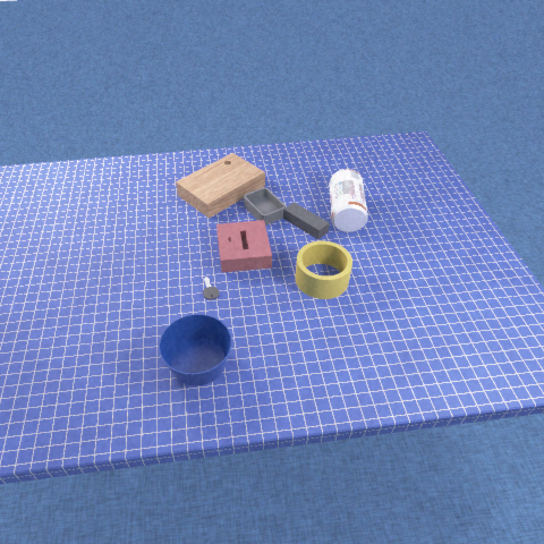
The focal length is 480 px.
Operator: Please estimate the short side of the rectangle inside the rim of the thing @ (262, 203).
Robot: roughly 5 cm
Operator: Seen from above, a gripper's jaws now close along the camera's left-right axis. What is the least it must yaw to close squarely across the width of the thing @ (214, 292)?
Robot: roughly 19 deg
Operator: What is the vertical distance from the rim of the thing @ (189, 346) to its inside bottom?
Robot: roughly 5 cm
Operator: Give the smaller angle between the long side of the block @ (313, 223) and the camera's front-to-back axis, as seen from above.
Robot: roughly 48 deg
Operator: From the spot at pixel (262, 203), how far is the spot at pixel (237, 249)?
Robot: roughly 17 cm
